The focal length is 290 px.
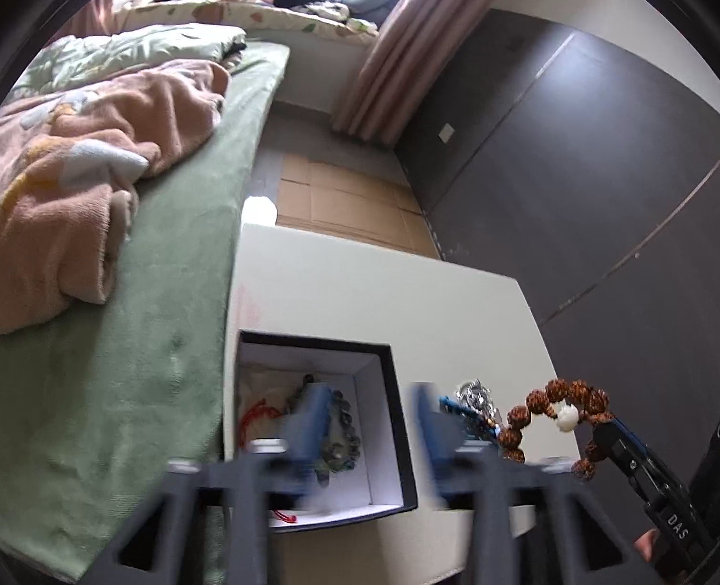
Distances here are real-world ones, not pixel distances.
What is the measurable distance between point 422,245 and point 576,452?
1.020 metres

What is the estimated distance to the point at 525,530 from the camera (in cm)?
19.5

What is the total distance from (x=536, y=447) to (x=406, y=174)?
1546mm

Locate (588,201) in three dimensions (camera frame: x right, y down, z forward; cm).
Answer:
(64.1, -27.5, 61.5)

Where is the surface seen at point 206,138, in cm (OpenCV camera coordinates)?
(-22.3, -22.7, 34.1)

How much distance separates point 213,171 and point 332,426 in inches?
12.97

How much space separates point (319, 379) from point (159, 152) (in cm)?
31.9

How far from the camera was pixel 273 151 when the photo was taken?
3.948 ft

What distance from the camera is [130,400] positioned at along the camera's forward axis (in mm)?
150

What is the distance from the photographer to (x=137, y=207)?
0.226 metres

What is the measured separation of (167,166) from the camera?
0.920 feet

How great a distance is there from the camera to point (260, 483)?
60 mm

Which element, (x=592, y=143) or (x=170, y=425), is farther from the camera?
(x=592, y=143)

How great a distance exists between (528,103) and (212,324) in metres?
1.205

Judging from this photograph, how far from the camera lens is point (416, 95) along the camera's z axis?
1.348 metres

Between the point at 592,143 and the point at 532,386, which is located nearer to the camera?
the point at 532,386

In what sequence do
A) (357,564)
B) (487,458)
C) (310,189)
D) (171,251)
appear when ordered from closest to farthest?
(487,458), (357,564), (171,251), (310,189)

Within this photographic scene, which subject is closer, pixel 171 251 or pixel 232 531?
pixel 232 531

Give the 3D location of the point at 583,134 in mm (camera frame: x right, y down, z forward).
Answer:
(679, -510, 604)

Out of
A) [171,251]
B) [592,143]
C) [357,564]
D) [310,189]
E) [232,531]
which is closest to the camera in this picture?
[232,531]

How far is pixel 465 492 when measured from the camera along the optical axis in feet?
0.193

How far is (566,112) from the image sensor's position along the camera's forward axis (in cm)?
65.3

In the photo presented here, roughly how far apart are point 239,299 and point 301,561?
8.40 inches
